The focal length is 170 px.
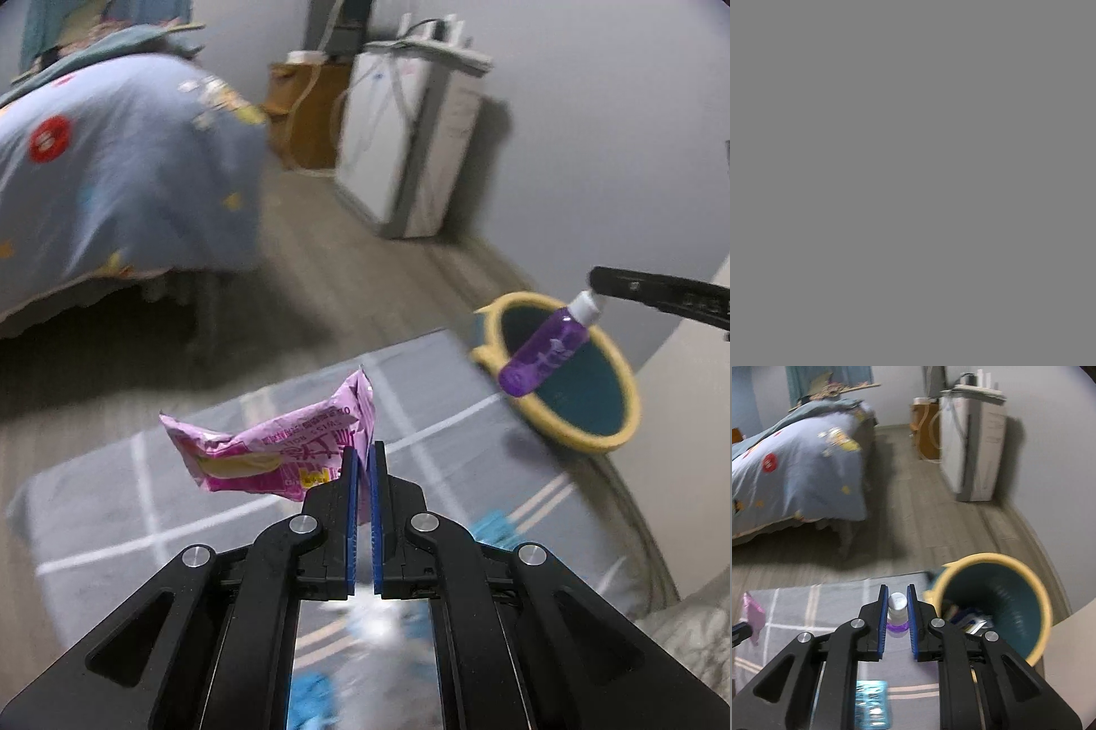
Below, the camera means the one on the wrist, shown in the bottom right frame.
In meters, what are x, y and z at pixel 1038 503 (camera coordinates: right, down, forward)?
(0.552, -0.192, 0.587)

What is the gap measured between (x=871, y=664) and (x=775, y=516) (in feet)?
2.127

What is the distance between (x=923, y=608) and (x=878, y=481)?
1.138m

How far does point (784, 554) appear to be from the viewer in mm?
698

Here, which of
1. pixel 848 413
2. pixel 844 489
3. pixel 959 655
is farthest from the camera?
pixel 848 413

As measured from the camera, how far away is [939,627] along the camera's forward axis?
72 millimetres

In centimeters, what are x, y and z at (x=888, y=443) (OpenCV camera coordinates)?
(-26.9, -124.4, 175.3)

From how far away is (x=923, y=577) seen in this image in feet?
1.169

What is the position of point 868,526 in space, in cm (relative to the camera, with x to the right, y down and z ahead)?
(-21.7, -10.7, 80.7)

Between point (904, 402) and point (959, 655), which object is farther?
point (904, 402)

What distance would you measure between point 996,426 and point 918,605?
0.874 metres

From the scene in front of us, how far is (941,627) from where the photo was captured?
7.2 cm

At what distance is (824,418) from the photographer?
451 mm

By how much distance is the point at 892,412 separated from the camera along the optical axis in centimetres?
221.0

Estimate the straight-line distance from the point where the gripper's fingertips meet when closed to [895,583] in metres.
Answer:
0.222

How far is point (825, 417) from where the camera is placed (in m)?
0.470

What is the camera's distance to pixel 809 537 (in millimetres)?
765

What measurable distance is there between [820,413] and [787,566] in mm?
720

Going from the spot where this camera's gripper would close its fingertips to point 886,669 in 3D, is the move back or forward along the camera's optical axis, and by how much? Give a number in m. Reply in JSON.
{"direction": "forward", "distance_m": 0.109}

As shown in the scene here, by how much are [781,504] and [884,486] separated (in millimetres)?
675

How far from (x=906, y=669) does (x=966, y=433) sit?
855mm

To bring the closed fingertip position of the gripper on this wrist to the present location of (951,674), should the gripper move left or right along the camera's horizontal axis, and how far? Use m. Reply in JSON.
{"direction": "right", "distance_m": 0.025}

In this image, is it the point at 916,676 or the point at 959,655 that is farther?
the point at 916,676

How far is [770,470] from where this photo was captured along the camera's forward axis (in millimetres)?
409

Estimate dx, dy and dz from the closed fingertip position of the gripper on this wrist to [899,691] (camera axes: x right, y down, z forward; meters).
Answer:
(-0.006, 0.199, 0.083)

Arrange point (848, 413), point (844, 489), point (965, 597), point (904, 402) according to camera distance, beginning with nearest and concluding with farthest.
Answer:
1. point (965, 597)
2. point (844, 489)
3. point (848, 413)
4. point (904, 402)

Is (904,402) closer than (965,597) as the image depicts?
No
